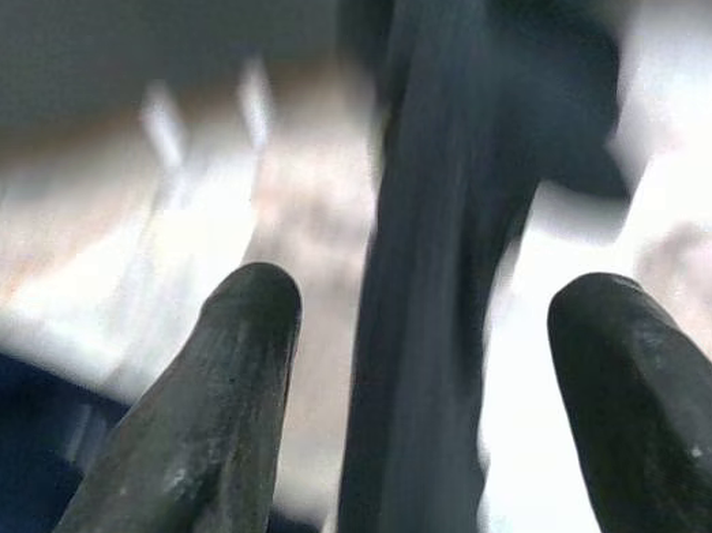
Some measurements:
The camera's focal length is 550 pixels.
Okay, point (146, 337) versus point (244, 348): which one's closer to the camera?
point (244, 348)

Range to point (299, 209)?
1.02 meters

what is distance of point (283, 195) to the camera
1.05 meters

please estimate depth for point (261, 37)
0.90 meters

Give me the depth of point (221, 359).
0.07 meters

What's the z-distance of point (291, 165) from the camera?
1.09 meters

